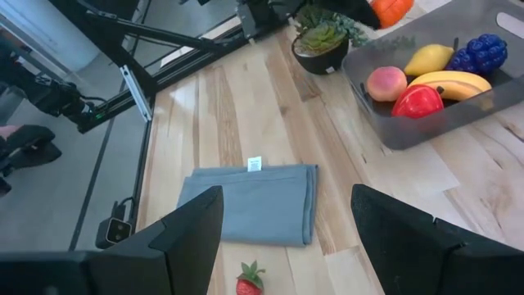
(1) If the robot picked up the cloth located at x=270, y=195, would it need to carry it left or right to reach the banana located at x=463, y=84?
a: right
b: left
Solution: a: right
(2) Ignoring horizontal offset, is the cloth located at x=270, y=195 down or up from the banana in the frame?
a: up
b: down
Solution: b: down
